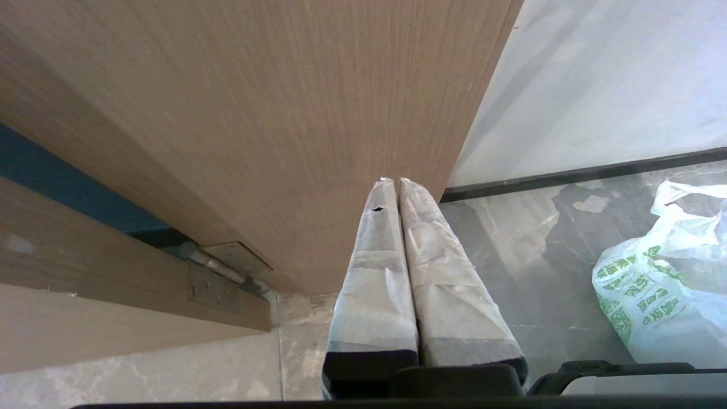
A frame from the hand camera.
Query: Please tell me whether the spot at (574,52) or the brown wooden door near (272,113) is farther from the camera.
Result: The spot at (574,52) sits farther back.
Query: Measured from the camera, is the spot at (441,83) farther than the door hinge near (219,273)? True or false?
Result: False
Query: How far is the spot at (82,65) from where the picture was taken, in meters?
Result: 0.14 m.
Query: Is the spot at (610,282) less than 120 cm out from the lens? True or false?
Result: True
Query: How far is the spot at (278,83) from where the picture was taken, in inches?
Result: Roughly 6 in.
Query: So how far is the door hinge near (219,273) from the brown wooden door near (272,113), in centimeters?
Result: ~34 cm
